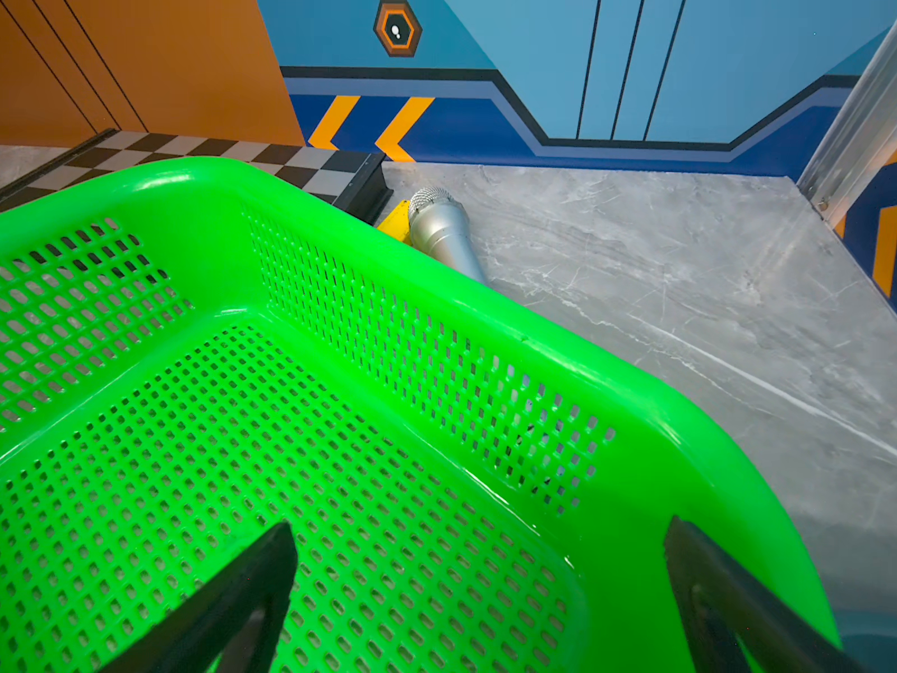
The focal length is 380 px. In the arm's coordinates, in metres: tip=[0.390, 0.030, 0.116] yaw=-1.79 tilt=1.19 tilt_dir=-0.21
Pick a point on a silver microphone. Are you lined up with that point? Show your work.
Silver microphone: at (440, 224)
Where the gripper would land if lowered vertically: (488, 609)
Error right in the picture ≈ -0.037 m
Error up in the picture ≈ 0.221 m
Picture right, in the arm's axes = (cos(yaw), sin(yaw)) = (cos(-1.79), sin(-1.79)) = (-0.217, -0.976)
Picture up, in the arm's axes = (-sin(yaw), cos(yaw)) = (0.976, -0.217)
Move = error right * picture right + error up * picture up = -0.037 * (-0.217, -0.976) + 0.221 * (0.976, -0.217) = (0.224, -0.012) m
Target = tip + move = (0.390, 0.030) + (0.224, -0.012) = (0.614, 0.018) m
Length of the move = sqrt(0.224^2 + (-0.012)^2) = 0.224 m
Lined up (within 0.02 m)? 0.224 >= 0.02, so no
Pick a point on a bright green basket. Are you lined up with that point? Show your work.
Bright green basket: at (538, 355)
Where the gripper would land if lowered vertically: (488, 609)
Error right in the picture ≈ 0.021 m
Error up in the picture ≈ 0.068 m
Picture right, in the arm's axes = (cos(yaw), sin(yaw)) = (cos(-1.79), sin(-1.79)) = (-0.217, -0.976)
Picture up, in the arm's axes = (-sin(yaw), cos(yaw)) = (0.976, -0.217)
Move = error right * picture right + error up * picture up = 0.021 * (-0.217, -0.976) + 0.068 * (0.976, -0.217) = (0.062, -0.035) m
Target = tip + move = (0.390, 0.030) + (0.062, -0.035) = (0.452, -0.005) m
Length of the move = sqrt(0.062^2 + (-0.035)^2) = 0.071 m
Lined up (within 0.02 m)? 0.071 >= 0.02, so no
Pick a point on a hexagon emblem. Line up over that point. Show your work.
Hexagon emblem: at (397, 28)
Where the gripper would land if lowered vertically: (488, 609)
Error right in the picture ≈ -0.088 m
Error up in the picture ≈ 0.421 m
Picture right, in the arm's axes = (cos(yaw), sin(yaw)) = (cos(-1.79), sin(-1.79)) = (-0.217, -0.976)
Picture up, in the arm's axes = (-sin(yaw), cos(yaw)) = (0.976, -0.217)
Move = error right * picture right + error up * picture up = -0.088 * (-0.217, -0.976) + 0.421 * (0.976, -0.217) = (0.430, -0.005) m
Target = tip + move = (0.390, 0.030) + (0.430, -0.005) = (0.820, 0.025) m
Length of the move = sqrt(0.430^2 + (-0.005)^2) = 0.430 m
Lined up already (within 0.02 m)? 0.430 >= 0.02, so no
